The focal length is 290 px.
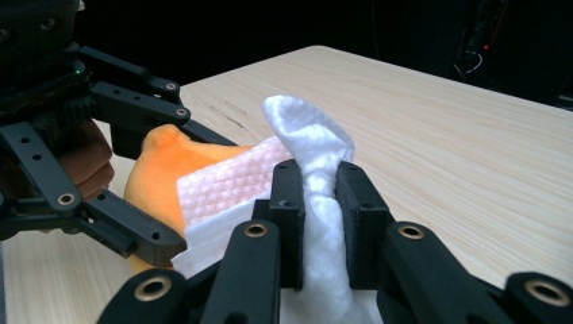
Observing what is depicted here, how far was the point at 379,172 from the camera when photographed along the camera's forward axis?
0.307 meters

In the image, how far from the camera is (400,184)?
291 mm

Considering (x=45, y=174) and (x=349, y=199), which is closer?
(x=349, y=199)

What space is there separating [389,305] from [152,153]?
109 mm

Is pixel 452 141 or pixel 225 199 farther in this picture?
pixel 452 141

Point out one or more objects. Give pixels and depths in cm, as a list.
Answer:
- tissue [311, 155]: 10.4 cm

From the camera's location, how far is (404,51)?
5.266 feet

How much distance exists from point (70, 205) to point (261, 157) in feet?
0.246

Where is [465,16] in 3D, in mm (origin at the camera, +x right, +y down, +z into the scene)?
(858, -694, 1392)

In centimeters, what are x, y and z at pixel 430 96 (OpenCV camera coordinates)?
(21.7, -9.9, 44.1)

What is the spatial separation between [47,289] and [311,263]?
0.241m

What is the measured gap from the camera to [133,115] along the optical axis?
6.05 inches

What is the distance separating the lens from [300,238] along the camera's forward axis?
0.251 ft

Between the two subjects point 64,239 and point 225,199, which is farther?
point 64,239

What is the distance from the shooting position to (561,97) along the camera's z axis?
1.488m

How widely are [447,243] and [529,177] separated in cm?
13.6

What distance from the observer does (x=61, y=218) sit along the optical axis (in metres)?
0.112

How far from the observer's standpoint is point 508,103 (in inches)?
16.31
